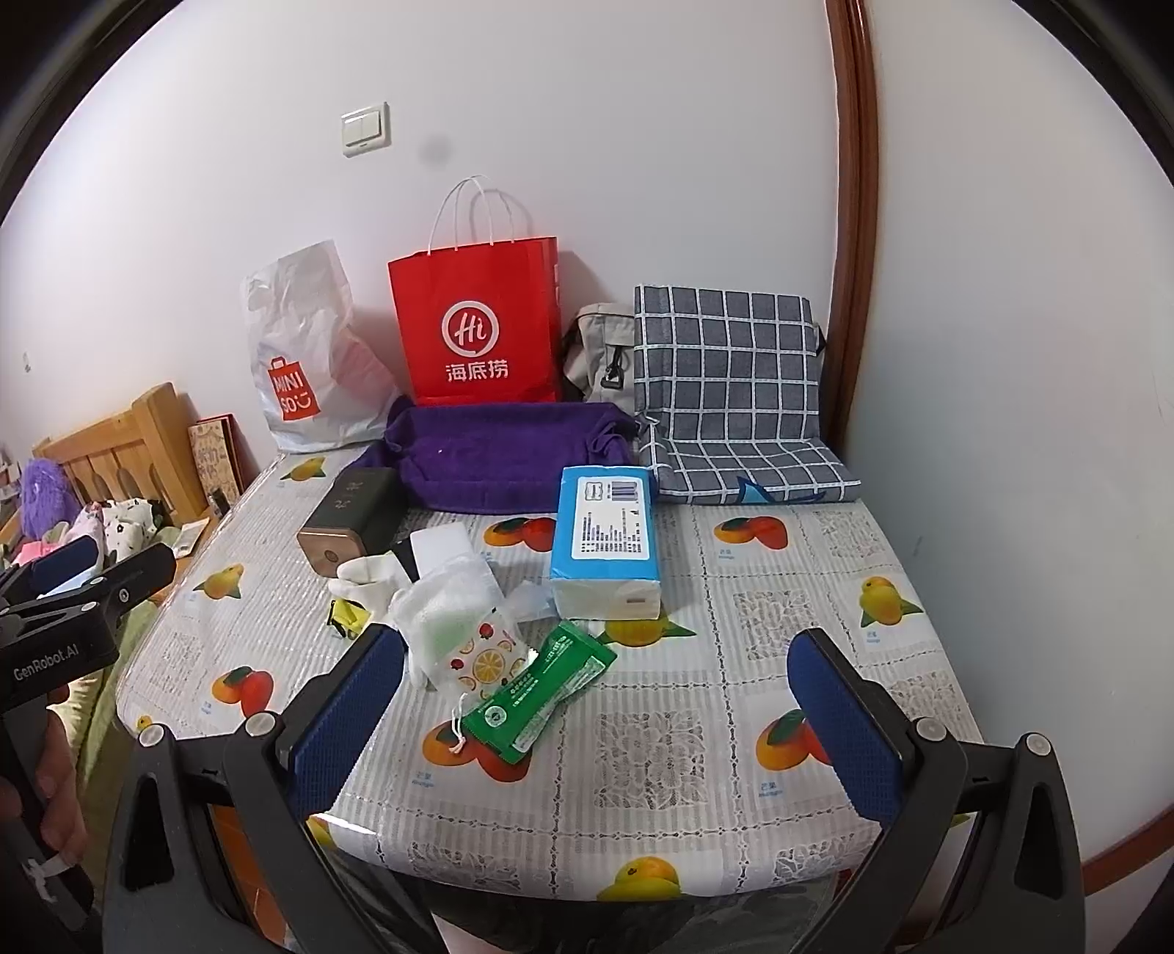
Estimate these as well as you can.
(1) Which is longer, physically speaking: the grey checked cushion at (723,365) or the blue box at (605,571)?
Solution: the grey checked cushion
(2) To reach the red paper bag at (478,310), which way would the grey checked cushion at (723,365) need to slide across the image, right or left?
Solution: left
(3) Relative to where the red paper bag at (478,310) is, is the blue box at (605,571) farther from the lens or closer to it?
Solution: closer
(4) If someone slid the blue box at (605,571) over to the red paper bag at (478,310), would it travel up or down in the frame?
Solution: up
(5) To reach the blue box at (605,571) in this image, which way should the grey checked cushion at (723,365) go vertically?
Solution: down
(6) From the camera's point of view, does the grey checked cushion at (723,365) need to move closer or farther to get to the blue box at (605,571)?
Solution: closer
